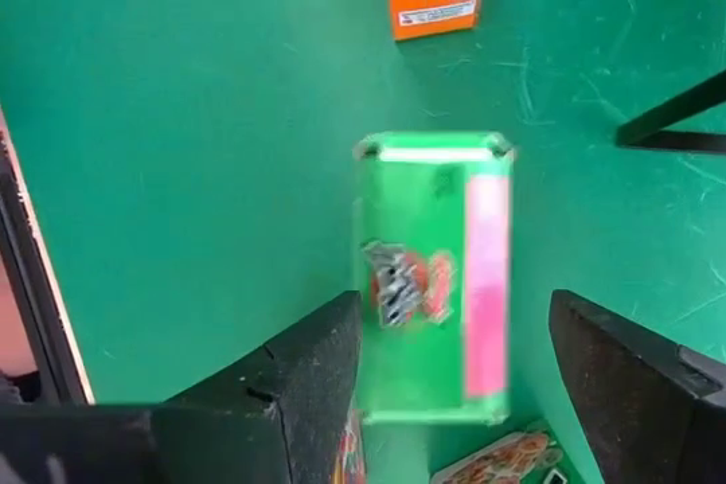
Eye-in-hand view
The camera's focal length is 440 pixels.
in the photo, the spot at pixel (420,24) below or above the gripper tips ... above
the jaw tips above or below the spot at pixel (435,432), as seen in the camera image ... above
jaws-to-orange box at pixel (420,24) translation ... 0 in to the left, then 3 in up, then 5 in forward
